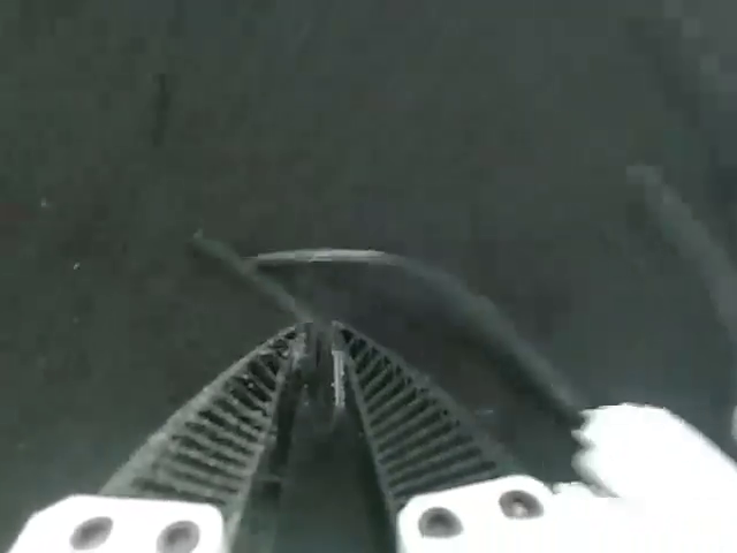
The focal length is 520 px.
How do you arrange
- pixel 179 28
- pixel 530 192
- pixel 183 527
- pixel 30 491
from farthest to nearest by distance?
pixel 530 192
pixel 179 28
pixel 30 491
pixel 183 527

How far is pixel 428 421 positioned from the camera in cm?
9.7

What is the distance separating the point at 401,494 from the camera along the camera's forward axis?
0.277ft

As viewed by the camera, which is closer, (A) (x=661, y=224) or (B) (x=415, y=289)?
(B) (x=415, y=289)

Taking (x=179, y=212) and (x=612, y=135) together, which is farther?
(x=612, y=135)

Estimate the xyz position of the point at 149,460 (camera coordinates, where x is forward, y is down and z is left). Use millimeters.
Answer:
(86, 31, 35)

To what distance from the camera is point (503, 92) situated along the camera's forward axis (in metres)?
0.196

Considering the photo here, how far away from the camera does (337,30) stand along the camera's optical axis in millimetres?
179

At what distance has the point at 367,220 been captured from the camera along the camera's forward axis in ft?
0.564

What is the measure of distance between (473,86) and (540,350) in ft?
0.322

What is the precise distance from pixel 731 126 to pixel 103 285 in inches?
10.12

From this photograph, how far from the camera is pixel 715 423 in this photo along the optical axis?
0.658ft

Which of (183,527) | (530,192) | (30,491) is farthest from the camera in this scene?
(530,192)

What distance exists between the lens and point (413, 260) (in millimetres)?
175

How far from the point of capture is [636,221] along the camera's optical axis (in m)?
0.205

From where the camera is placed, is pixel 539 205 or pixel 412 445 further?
pixel 539 205

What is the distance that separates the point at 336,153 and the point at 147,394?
9.3 cm

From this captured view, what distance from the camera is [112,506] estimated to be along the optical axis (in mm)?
74

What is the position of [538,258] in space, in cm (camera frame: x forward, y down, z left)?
(19.0, -0.4, -6.4)

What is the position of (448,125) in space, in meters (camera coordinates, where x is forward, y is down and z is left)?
(0.187, -0.051, -0.031)

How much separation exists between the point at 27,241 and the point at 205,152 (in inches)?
2.12

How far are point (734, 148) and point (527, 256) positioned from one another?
11.9 centimetres

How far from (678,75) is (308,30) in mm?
161
